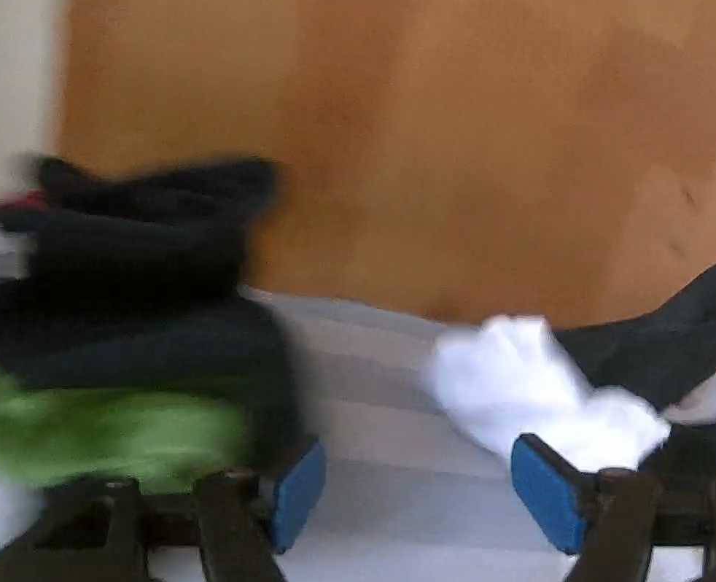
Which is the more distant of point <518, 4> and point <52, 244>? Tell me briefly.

I think point <518, 4>.

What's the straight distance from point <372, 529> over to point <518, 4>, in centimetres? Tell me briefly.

Straight line: 45.0 cm.

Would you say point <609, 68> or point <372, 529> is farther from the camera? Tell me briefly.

Looks like point <609, 68>.

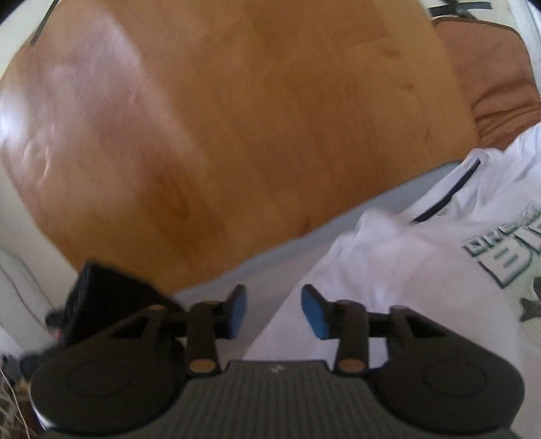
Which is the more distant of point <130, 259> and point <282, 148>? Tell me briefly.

I think point <130, 259>.

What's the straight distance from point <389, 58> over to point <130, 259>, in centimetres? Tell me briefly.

Straight line: 50.8 cm.

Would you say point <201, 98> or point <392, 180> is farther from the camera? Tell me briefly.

Looks like point <392, 180>.

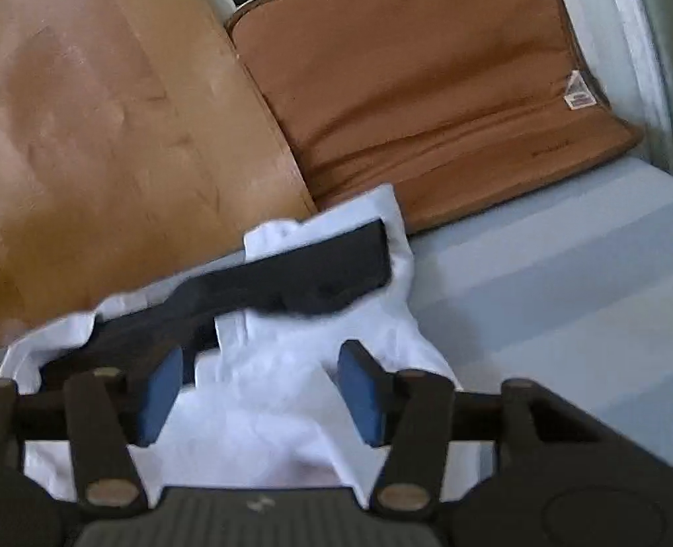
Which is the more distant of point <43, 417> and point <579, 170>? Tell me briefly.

I think point <579, 170>.

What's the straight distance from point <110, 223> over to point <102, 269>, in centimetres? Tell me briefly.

Straight line: 6.8 cm.

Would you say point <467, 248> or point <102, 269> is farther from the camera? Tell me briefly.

Looks like point <102, 269>.

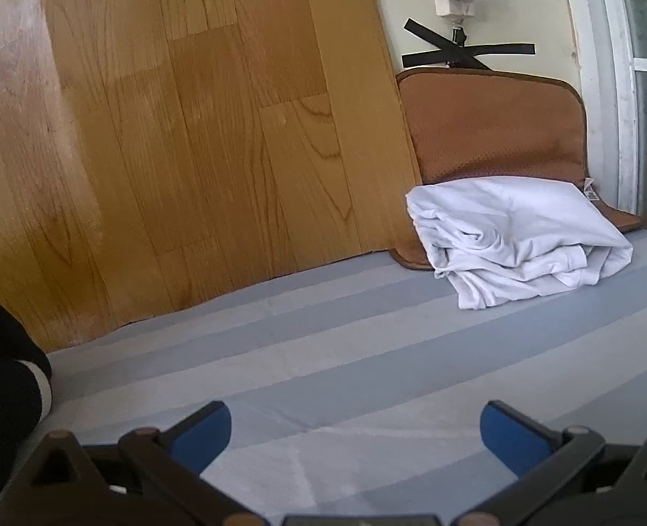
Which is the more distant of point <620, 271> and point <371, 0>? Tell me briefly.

I think point <371, 0>.

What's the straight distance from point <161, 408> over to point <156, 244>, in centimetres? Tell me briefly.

Straight line: 25.8 cm.

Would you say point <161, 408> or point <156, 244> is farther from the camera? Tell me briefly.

Looks like point <156, 244>.

